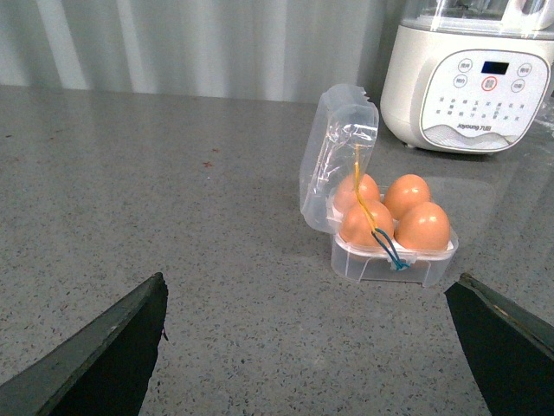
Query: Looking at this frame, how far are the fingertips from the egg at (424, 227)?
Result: 184 millimeters
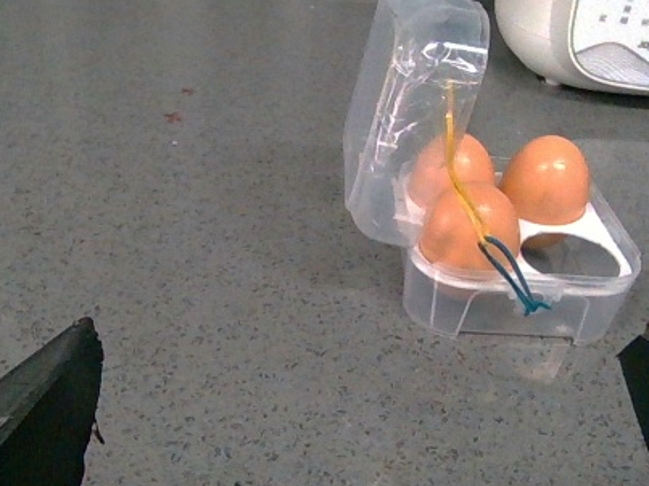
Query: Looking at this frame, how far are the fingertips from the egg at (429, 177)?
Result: 151 millimeters
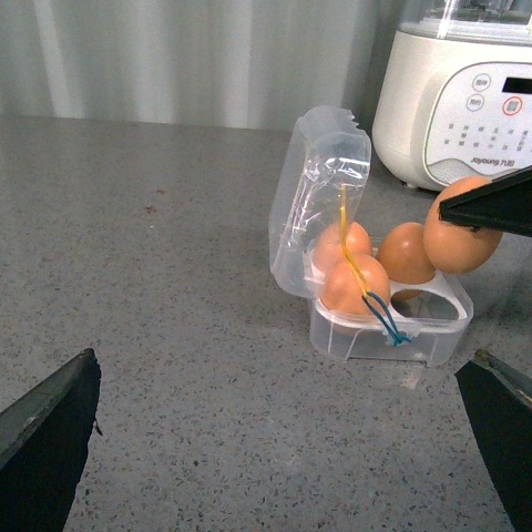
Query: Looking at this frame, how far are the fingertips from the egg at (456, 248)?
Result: 182 millimeters
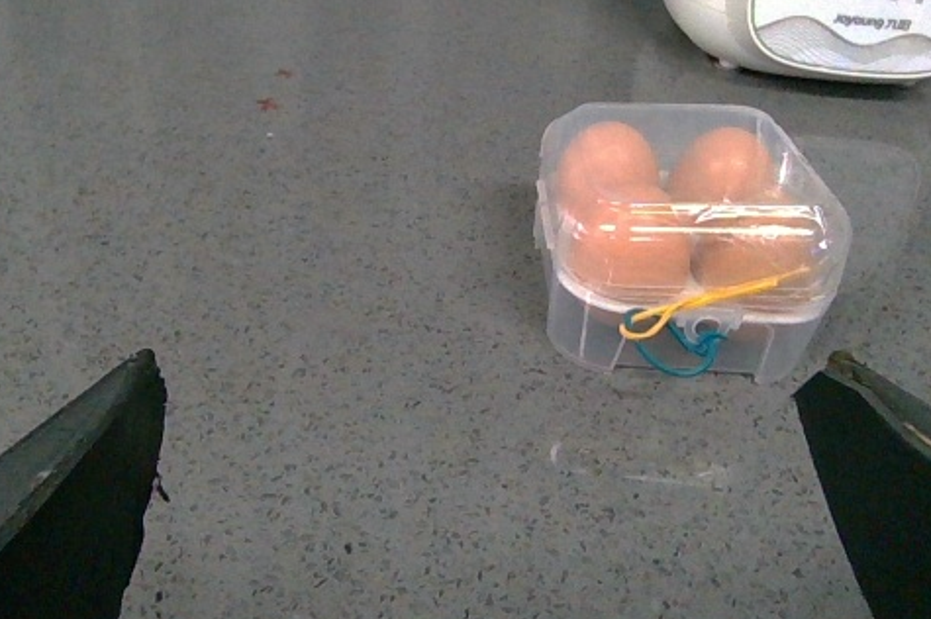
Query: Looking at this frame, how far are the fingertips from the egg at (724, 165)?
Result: 223 millimeters
